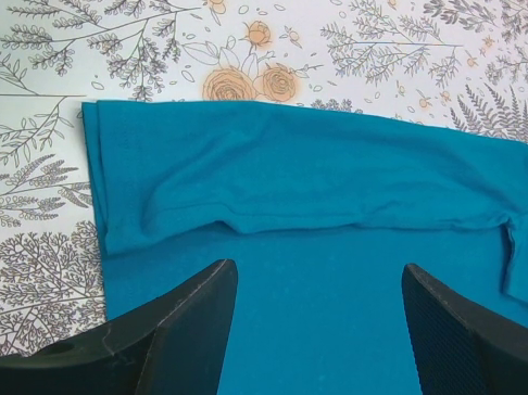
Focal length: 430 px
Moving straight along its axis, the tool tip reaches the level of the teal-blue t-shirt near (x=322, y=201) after 14 centimeters.
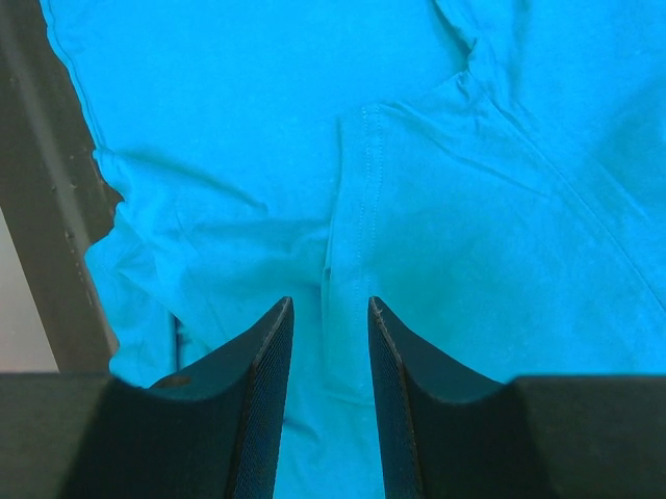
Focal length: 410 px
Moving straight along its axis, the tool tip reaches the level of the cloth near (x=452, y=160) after 9 centimeters.
